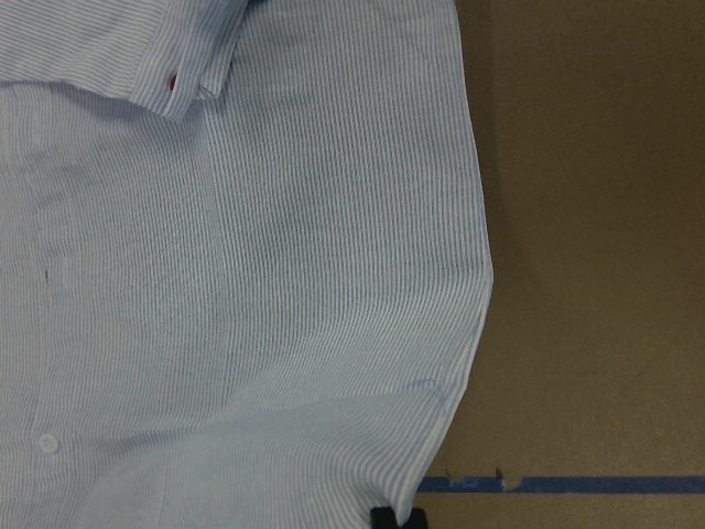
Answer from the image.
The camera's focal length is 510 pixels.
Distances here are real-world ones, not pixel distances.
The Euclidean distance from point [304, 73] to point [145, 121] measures ninety-six millimetres.
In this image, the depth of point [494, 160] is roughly two hundred fifty-nine millimetres.
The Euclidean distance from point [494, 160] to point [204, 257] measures one hundred sixty-five millimetres.
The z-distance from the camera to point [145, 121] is two hundred eighty-three millimetres.
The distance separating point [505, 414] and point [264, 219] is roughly one hundred sixty-nine millimetres.
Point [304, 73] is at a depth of two hundred fifty-seven millimetres.
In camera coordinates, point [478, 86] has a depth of two hundred fifty-six millimetres.
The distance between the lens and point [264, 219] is two hundred seventy-two millimetres.
